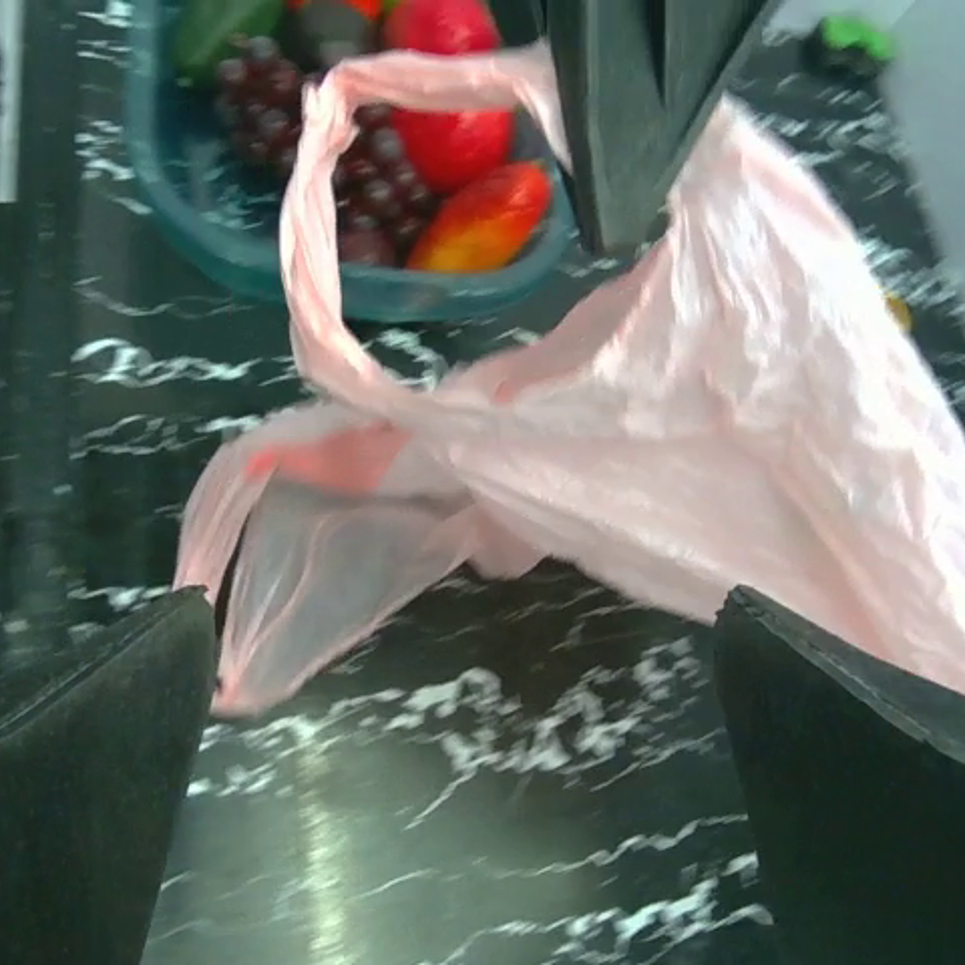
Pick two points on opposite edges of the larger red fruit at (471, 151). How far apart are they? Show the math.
True span ~ 6.5 cm
Edge pixels: (407, 151), (509, 151)
Span in the image = 509 - 407 = 102 px
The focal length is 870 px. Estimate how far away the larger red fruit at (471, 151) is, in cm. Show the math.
Distance = focal length * true span / span in the image = 870 * 6.5 / 102 = 55.4 cm
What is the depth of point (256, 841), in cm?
41.8
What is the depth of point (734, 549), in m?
0.238
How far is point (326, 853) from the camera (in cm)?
42.7
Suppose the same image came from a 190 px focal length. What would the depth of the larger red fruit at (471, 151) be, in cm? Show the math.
Distance = focal length * true span / span in the image = 190 * 6.5 / 102 = 12.1 cm
